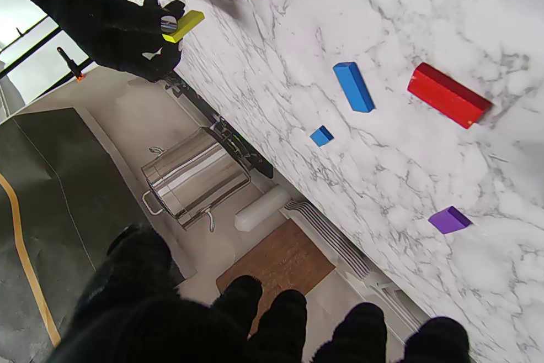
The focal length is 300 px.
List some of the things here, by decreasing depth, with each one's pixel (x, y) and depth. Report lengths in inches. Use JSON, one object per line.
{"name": "stainless steel pot", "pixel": [195, 175], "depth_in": 34.6}
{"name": "brown wooden board", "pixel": [287, 258], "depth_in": 28.4}
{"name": "small blue cube", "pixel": [321, 136], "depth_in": 14.2}
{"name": "purple block", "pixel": [449, 220], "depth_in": 10.4}
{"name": "blue rectangular block", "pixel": [350, 79], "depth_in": 9.2}
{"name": "red block", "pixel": [453, 99], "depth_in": 6.6}

